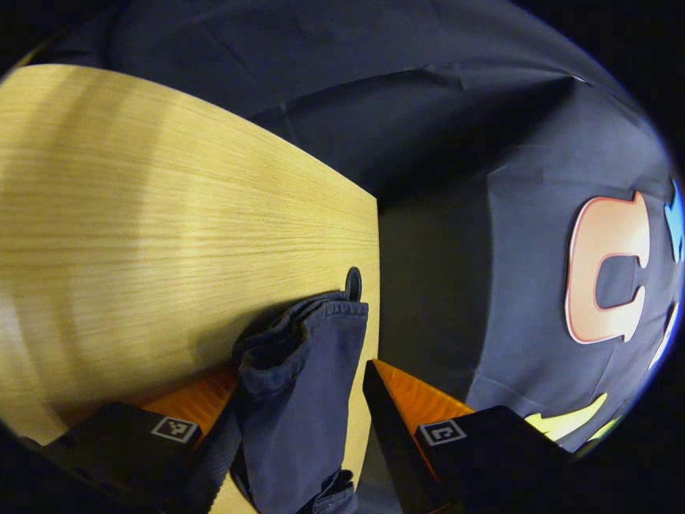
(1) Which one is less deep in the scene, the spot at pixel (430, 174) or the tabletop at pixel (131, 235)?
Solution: Looks like the tabletop at pixel (131, 235).
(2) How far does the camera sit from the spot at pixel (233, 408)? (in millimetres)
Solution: About 85 millimetres.
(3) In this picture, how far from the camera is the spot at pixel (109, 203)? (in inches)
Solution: That's 2.6 inches.
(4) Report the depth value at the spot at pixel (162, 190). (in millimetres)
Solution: It's roughly 91 millimetres from the lens.
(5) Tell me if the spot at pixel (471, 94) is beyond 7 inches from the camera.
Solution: Yes.
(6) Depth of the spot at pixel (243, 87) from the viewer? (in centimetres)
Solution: That's 31.2 centimetres.
